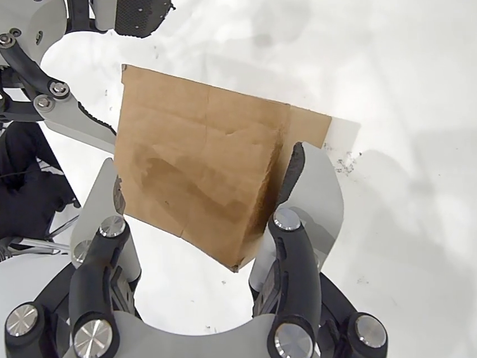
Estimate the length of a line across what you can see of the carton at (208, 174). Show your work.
True size: about 7.6 cm
Edges: (192, 244), (229, 91)
Size in the image = sqrt((229 - 192)^2 + (244 - 91)^2) = 157 px
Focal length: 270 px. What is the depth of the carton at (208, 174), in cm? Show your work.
Depth = focal length * true size / size in the image = 270 * 7.6 / 157 = 13.1 cm
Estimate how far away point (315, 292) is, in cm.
6.8
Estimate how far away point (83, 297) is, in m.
0.067
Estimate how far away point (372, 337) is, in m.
0.066
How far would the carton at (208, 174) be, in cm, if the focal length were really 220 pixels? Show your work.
Depth = focal length * true size / size in the image = 220 * 7.6 / 157 = 10.6 cm
